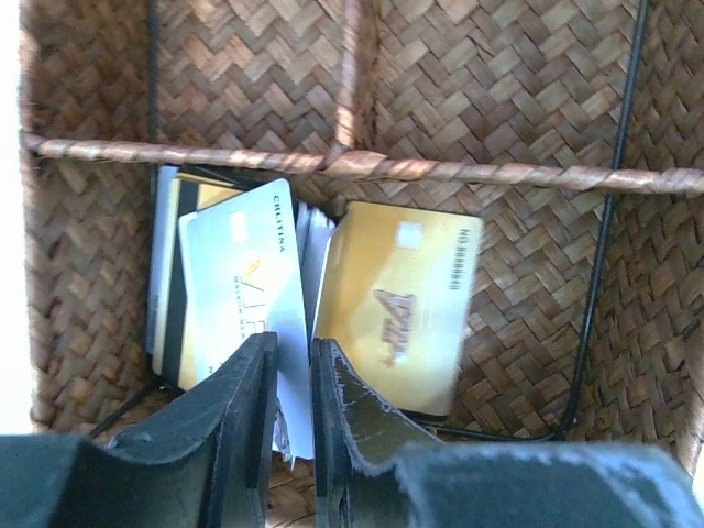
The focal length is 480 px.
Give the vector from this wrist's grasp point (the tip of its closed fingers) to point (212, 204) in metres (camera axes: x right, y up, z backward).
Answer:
(-0.036, 0.048, -0.034)

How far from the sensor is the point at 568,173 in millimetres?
113

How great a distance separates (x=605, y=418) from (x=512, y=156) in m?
0.101

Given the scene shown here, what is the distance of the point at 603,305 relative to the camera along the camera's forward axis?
0.186 metres

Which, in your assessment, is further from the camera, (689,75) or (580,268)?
(580,268)

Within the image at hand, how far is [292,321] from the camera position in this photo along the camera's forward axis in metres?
0.145

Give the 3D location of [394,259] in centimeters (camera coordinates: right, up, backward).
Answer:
(1.7, 0.2, -19.3)

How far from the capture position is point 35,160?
0.133m

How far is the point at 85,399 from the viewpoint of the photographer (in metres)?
0.164

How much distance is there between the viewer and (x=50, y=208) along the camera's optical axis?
14.0cm

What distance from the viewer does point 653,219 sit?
6.10 inches

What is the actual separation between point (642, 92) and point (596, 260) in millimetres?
61

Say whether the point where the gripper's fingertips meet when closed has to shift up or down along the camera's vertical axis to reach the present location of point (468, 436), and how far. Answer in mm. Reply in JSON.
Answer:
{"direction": "down", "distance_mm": 48}

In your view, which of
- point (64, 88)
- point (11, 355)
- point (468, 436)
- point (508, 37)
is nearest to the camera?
point (64, 88)

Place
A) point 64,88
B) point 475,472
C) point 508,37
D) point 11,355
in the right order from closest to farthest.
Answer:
point 475,472 → point 64,88 → point 508,37 → point 11,355

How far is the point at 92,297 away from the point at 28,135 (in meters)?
0.062

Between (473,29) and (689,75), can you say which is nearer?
(689,75)

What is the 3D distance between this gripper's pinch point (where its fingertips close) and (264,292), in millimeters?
20

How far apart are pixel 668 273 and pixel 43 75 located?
191mm

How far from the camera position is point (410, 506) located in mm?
31

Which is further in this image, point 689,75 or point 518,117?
point 518,117

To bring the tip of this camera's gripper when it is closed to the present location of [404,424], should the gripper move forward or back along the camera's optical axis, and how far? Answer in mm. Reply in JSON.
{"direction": "back", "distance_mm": 71}

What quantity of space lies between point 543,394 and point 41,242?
7.66 inches

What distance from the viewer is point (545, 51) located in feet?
0.590

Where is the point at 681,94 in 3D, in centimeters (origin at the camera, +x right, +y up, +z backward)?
(9.7, 5.0, -14.6)

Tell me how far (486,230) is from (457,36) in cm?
7.5

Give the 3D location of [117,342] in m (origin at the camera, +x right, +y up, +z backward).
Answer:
(-0.094, -0.032, -0.183)
